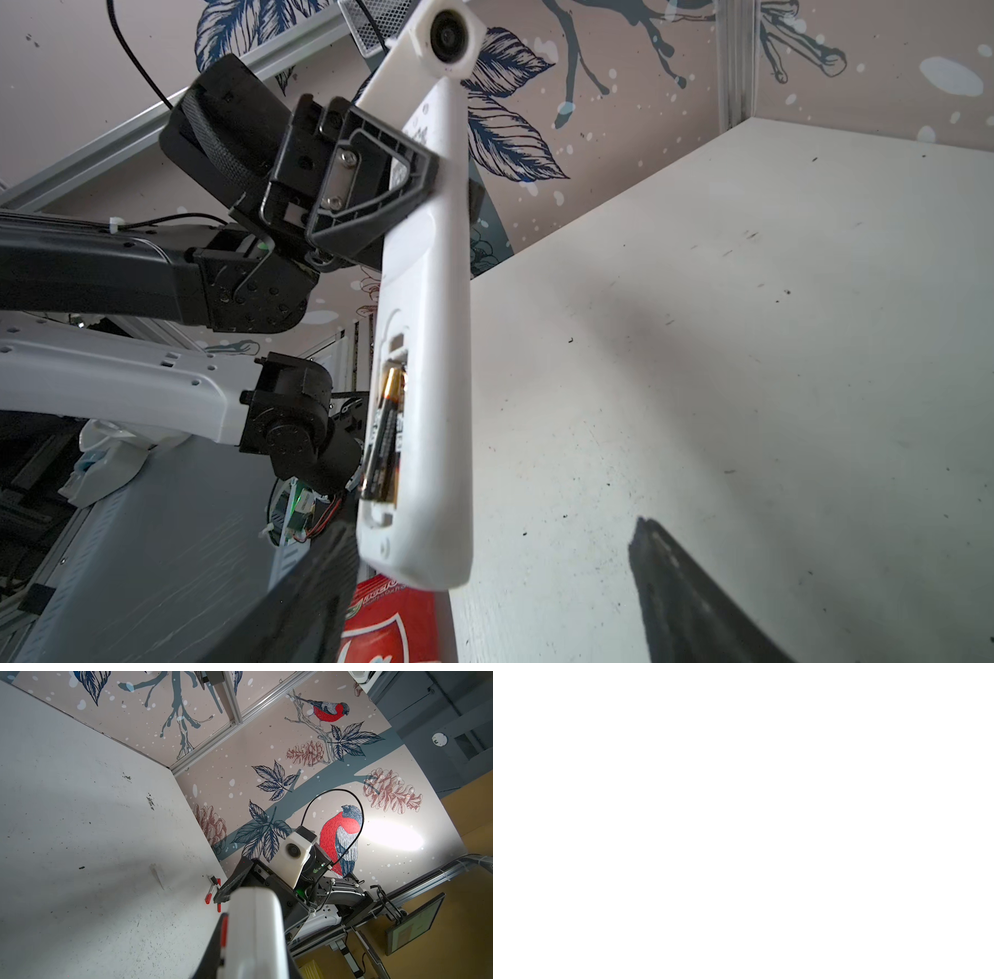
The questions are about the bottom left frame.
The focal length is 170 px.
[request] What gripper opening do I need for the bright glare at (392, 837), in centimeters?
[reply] 9.3
